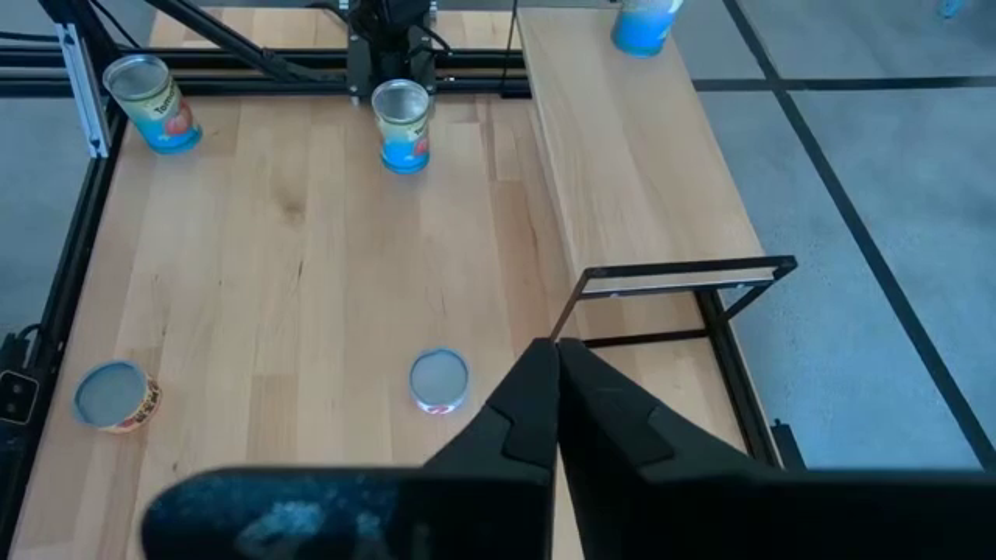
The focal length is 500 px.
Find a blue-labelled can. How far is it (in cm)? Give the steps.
Pixel: (140, 84)
Opposite edges: (133, 119), (177, 86)
Apparent size = √((177 - 133)² + (119 - 86)²) = 55 px
Actual size ≈ 6.4 cm
Distance = focal length × actual size / apparent size = 500 × 6.4 / 55 = 58.2 cm
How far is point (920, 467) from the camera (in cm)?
142.3
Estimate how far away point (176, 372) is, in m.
0.52
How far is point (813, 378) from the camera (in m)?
1.51
